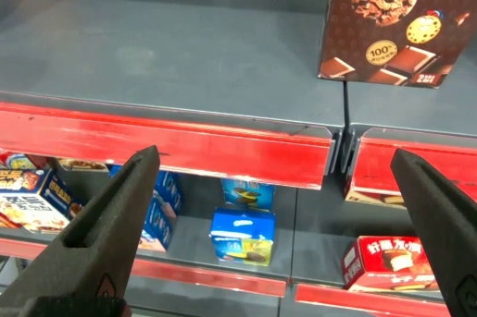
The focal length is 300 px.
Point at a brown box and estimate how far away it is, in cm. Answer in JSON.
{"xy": [396, 37], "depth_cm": 19.7}
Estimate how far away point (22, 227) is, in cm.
59.1
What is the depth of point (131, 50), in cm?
25.7
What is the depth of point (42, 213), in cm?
52.8
